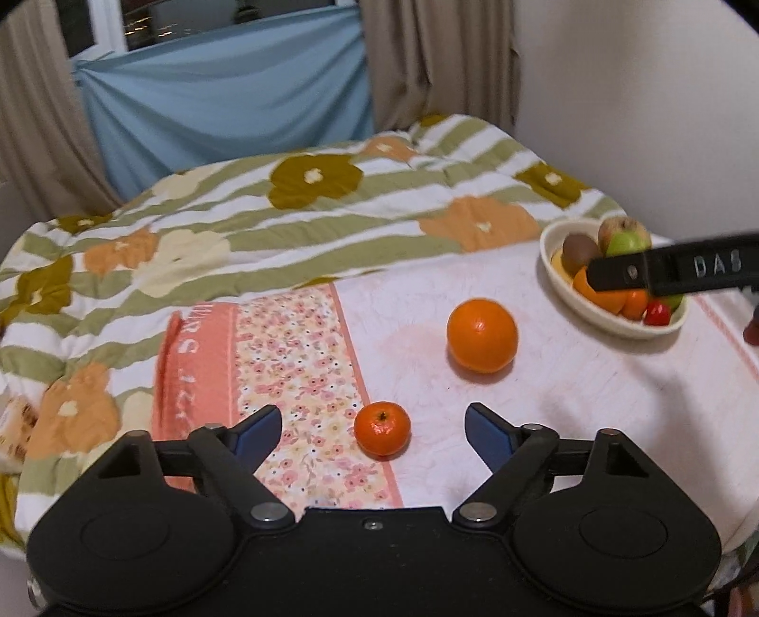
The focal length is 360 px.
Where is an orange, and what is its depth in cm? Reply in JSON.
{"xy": [483, 337], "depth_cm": 26.1}
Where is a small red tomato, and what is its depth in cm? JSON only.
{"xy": [657, 313], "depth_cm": 28.0}
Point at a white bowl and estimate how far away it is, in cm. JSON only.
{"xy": [551, 238], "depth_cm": 37.5}
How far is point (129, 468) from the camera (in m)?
0.08
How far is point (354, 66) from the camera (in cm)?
116.4
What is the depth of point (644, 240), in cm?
31.2
